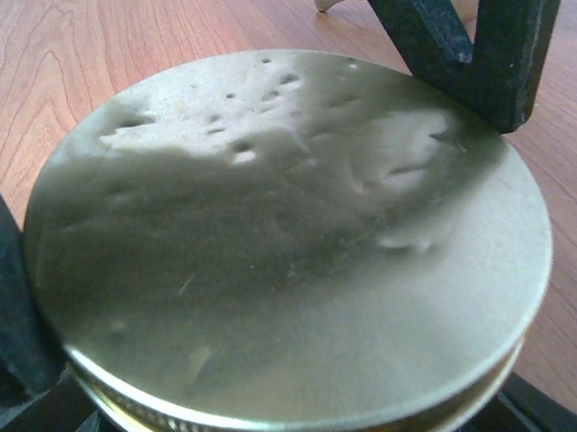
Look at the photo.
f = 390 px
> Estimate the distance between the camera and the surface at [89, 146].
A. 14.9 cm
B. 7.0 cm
B
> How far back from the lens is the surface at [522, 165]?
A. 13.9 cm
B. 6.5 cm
B
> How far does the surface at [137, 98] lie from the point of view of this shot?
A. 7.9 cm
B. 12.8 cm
A
